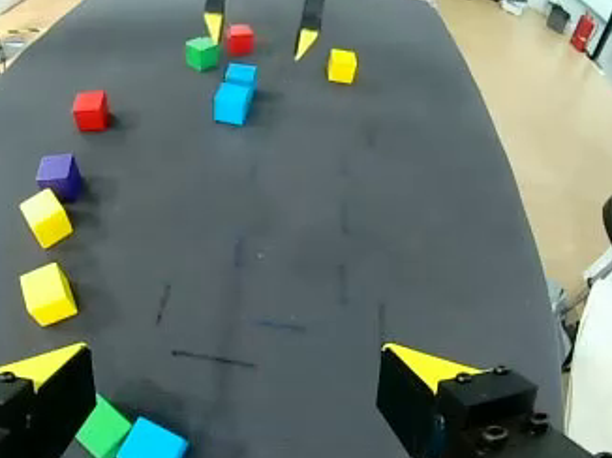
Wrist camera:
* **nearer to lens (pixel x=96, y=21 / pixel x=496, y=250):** pixel x=496, y=250
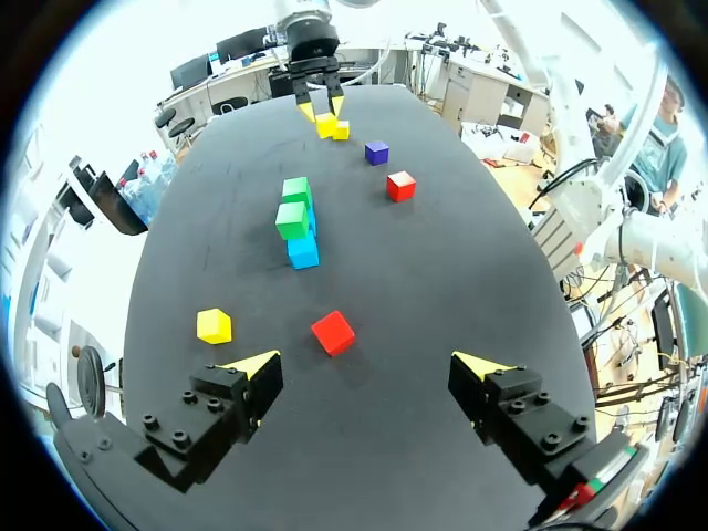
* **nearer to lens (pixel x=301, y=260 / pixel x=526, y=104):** pixel x=301, y=260
